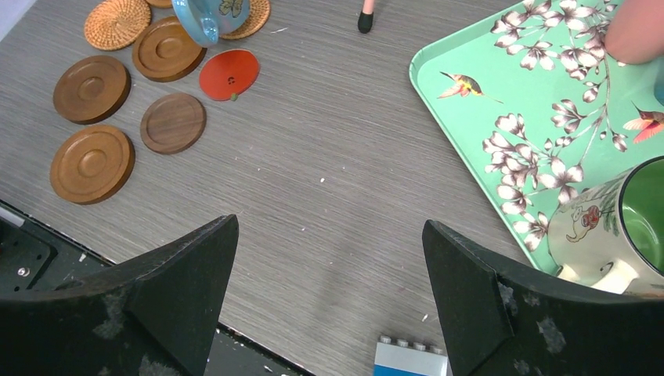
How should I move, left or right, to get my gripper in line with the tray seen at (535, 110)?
right

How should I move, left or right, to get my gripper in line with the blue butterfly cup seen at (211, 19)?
left

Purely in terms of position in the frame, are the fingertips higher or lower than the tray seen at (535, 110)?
Lower

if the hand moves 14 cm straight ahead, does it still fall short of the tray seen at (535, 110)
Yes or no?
Yes

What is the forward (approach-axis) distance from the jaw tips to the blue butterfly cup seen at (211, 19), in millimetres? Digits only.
329

